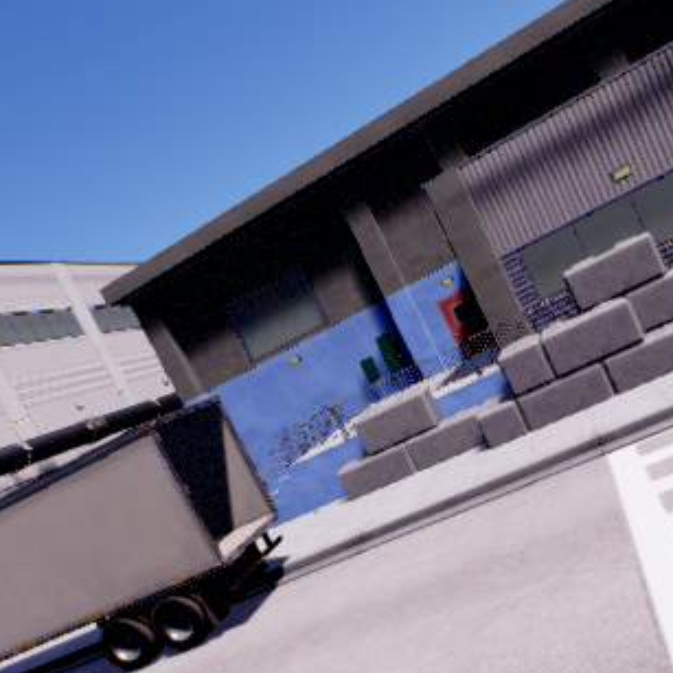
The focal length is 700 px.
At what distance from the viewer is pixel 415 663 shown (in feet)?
24.4

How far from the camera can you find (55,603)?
13.1 metres

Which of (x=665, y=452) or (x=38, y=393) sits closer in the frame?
(x=665, y=452)

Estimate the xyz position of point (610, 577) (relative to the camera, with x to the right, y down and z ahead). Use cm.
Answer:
(302, 264, 719)

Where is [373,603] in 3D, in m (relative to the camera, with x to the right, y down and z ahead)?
(0.57, 4.05, 10.05)

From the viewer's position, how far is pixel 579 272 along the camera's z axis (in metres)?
15.7

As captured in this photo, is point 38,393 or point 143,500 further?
point 38,393

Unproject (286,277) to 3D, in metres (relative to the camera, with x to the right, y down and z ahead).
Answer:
(-1.95, -2.19, 29.58)

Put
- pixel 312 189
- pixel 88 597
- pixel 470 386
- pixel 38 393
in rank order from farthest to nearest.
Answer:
pixel 38 393
pixel 312 189
pixel 470 386
pixel 88 597

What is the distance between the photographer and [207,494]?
1497 cm

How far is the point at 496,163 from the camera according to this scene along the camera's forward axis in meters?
18.7

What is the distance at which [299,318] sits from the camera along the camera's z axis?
97.0 ft

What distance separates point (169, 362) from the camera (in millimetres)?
30761

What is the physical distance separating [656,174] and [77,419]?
91.1ft

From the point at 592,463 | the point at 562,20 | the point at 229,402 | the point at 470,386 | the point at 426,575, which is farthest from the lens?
the point at 229,402

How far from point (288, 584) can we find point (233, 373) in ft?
57.3

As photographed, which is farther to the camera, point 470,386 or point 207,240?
point 207,240

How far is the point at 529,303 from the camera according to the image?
18.7m

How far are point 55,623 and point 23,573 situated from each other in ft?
3.77

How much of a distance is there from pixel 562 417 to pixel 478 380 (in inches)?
114

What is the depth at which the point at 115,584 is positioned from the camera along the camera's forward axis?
41.5ft

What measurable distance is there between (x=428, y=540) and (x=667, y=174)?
1146cm

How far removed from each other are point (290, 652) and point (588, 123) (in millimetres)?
14533
